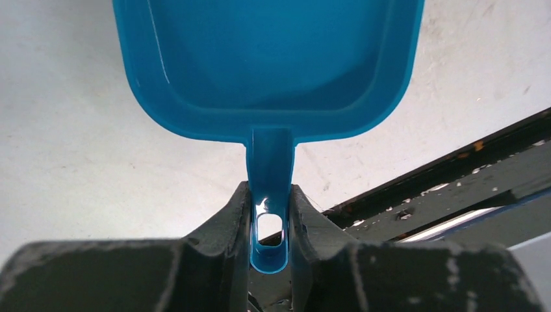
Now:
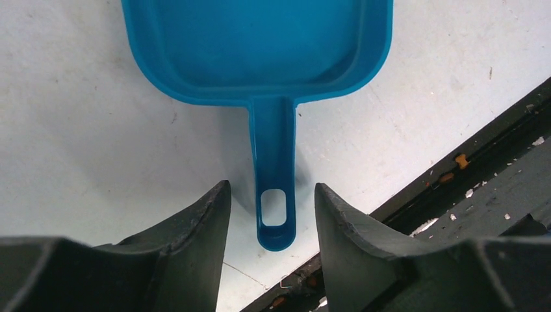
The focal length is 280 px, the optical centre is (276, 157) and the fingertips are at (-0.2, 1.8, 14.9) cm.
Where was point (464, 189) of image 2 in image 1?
[473, 166]
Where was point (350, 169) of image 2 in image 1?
[402, 143]
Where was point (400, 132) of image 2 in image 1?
[444, 124]
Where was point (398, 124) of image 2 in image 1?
[445, 118]
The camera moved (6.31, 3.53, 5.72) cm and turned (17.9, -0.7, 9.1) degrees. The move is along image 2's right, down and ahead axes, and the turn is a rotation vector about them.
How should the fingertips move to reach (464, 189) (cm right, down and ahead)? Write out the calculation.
In image 1: (473, 166)
Lens distortion: small
With the camera's turn undone = (473, 166) rotated by (-17.9, 0.7, -9.1) degrees = (493, 223)
Parallax in y = 223 - 189 = 34 px
Pixels from centre = 223 - 157 = 66 px
Depth = (focal length · move down - pixels from centre · move ahead) / parallax = (280 · 3.53 - 66 · 5.72) / 34 = (988.4 - 377.52) / 34 = 610.88 / 34 = 18.0 cm
Right of the camera = (x - centre x) · depth / focal length = (464 - 276) · 18.0 / 280 = 12.1 cm
Down from the camera = (y - centre y) · depth / focal length = (189 - 157) · 18.0 / 280 = 2.1 cm
From the fingertips = (right, down, depth) - fingertips = (12.1, 2.1, 18.0) - (-0.2, 1.8, 14.9) = (12.3, 0.3, 3.1) cm
Between the fingers? no
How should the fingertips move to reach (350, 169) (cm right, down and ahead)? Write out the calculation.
In image 1: (402, 143)
Lens distortion: small
With the camera's turn undone = (402, 143) rotated by (-17.9, 0.7, -9.1) degrees = (412, 211)
Parallax in x = 412 - 350 = 62 px
Pixels from centre = 412 - 276 = 136 px
Depth = (focal length · move right - pixels from centre · move ahead) / parallax = (280 · 6.31 - 136 · 5.72) / 62 = (1766.8 - 777.92) / 62 = 988.88 / 62 = 15.9 cm
Right of the camera = (x - centre x) · depth / focal length = (350 - 276) · 15.9 / 280 = 4.2 cm
Down from the camera = (y - centre y) · depth / focal length = (169 - 157) · 15.9 / 280 = 0.7 cm
From the fingertips = (right, down, depth) - fingertips = (4.2, 0.7, 15.9) - (-0.2, 1.8, 14.9) = (4.4, -1.1, 1.0) cm
Between the fingers? maybe
